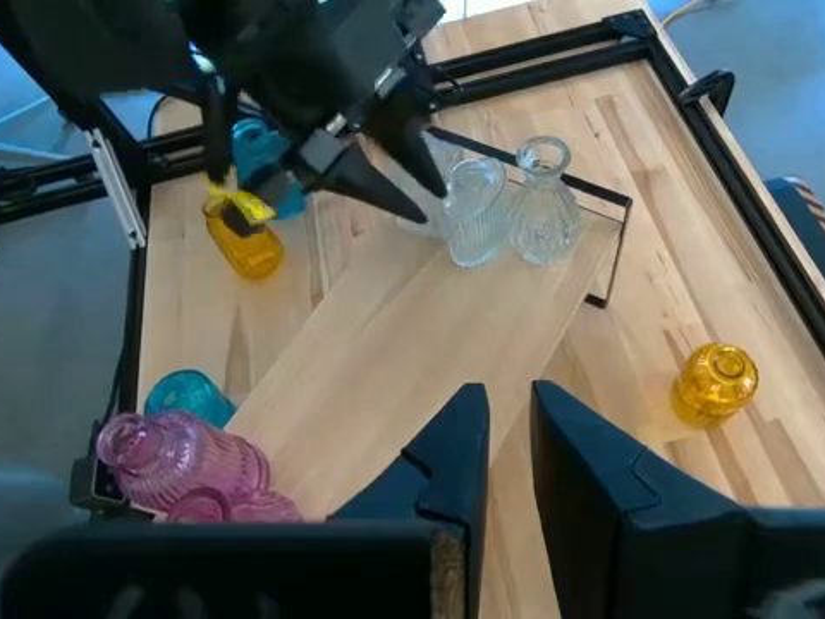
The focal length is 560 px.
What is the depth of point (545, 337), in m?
0.445
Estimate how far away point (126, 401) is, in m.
0.630
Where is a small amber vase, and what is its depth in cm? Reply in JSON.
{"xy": [255, 251], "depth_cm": 66.0}
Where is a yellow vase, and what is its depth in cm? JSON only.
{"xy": [715, 384], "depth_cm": 47.0}
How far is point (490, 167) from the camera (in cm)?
43.5
